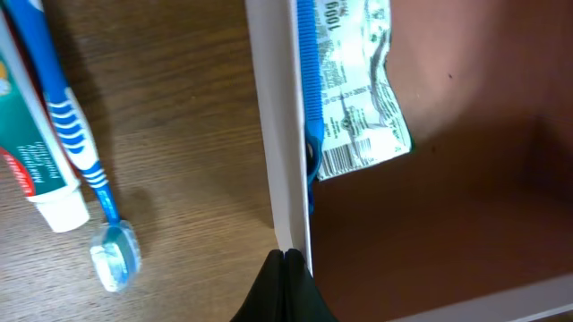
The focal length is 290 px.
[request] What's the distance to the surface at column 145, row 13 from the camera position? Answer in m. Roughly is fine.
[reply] roughly 0.13 m
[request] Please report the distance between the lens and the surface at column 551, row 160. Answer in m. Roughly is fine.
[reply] roughly 0.20 m
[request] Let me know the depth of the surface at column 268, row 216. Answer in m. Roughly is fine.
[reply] roughly 0.19 m
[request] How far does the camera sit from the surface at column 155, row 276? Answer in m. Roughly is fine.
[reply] roughly 0.19 m
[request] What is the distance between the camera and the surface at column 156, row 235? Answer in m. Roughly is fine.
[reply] roughly 0.18 m
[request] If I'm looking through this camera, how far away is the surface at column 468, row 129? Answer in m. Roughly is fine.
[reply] roughly 0.19 m
